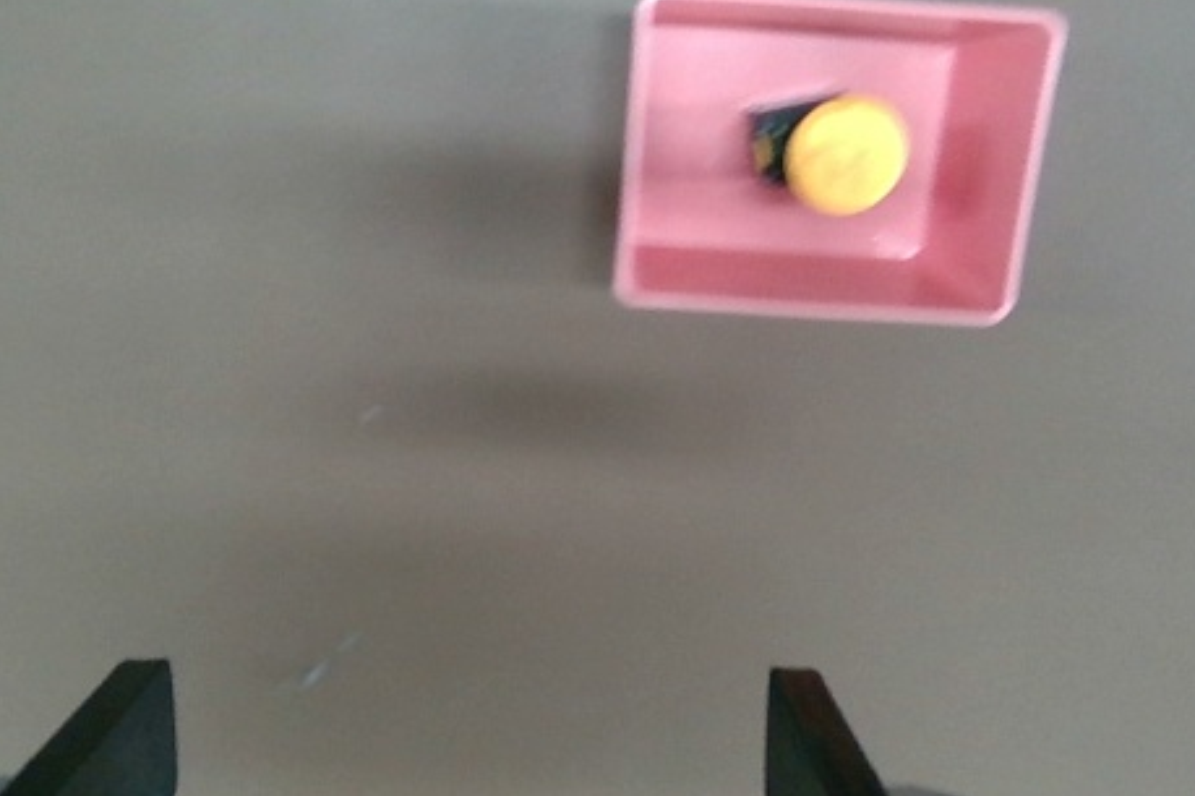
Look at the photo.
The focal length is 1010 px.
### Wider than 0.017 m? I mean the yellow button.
Yep

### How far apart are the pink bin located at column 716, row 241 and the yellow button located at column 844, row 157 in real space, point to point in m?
approx 0.096 m

